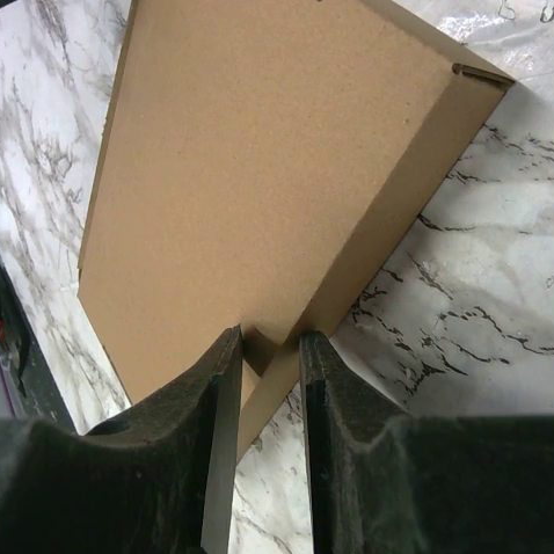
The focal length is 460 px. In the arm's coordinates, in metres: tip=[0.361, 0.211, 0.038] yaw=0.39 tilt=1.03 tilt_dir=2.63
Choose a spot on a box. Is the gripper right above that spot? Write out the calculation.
Box: pixel (283, 133)
Going straight down, the gripper lands at: (273, 336)
Error right in the picture ≈ 0.014 m
Error up in the picture ≈ 0.061 m
Picture right, in the arm's axes = (cos(yaw), sin(yaw)) = (cos(0.39), sin(0.39)) = (0.925, 0.380)
Picture up, in the arm's axes = (-sin(yaw), cos(yaw)) = (-0.380, 0.925)
Move = error right × picture right + error up × picture up = 0.014 × (0.925, 0.380) + 0.061 × (-0.380, 0.925) = (-0.010, 0.062) m
New position = tip + move = (0.361, 0.211) + (-0.010, 0.062) = (0.351, 0.273) m
Distance to move = √((-0.010)² + 0.062²) = 0.063 m
Lined up (within 0.02 m)? 0.063 ≥ 0.02, so no
